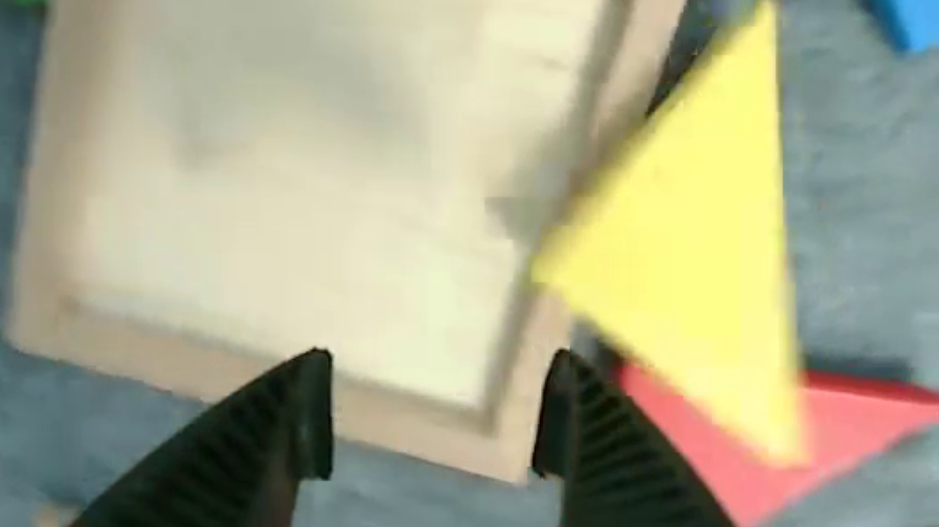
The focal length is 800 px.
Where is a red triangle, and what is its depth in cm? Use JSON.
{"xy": [851, 428], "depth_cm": 16.9}
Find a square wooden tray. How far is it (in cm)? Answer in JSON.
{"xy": [338, 139], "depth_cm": 17.2}
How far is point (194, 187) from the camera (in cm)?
17.7
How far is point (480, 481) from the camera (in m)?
0.19
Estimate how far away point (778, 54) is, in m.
0.16
